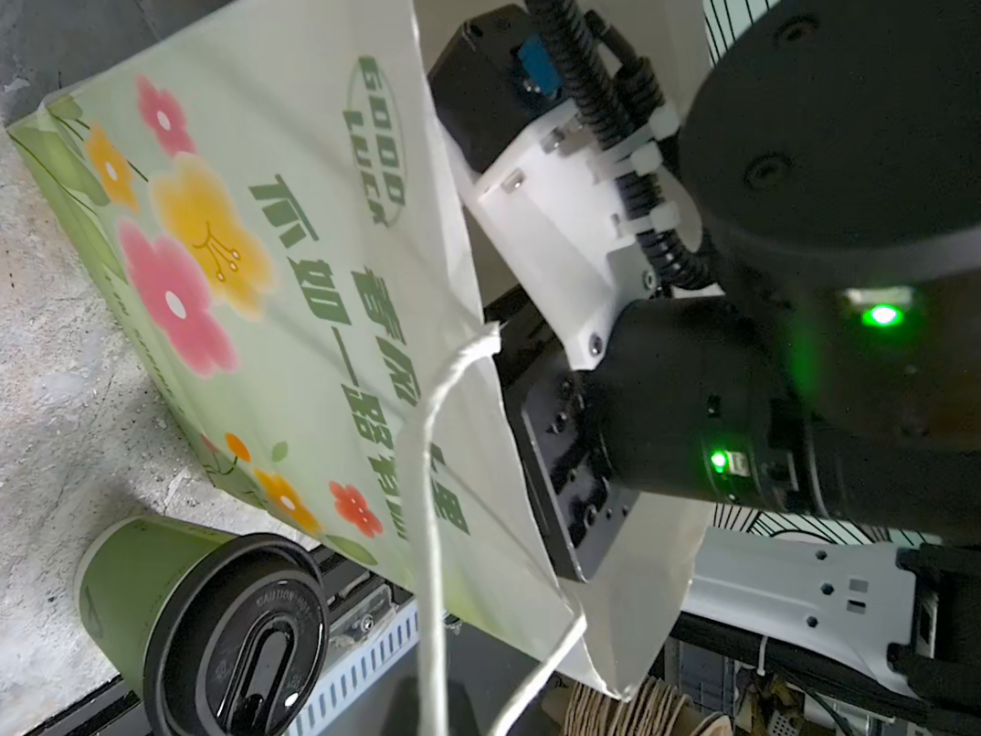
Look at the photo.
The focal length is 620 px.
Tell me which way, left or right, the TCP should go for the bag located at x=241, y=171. left
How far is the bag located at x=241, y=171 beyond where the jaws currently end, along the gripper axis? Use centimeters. 10.3 cm
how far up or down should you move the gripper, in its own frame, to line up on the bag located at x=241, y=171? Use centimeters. 5.4 cm up
